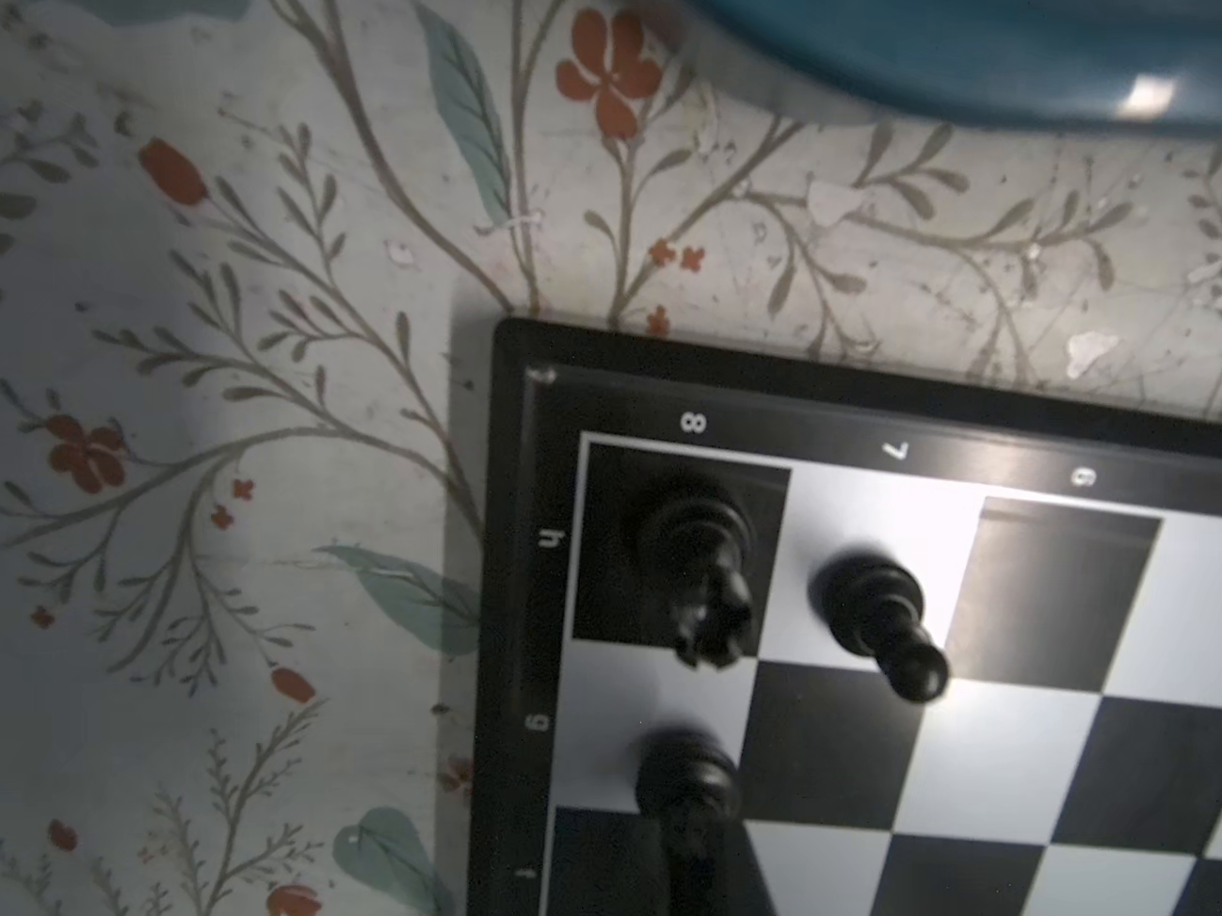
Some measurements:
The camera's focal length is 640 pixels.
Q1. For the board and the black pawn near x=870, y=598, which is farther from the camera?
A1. The board

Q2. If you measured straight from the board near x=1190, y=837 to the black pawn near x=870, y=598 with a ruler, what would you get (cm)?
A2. 8.9 cm

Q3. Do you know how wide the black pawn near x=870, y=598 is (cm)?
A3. 1.3 cm

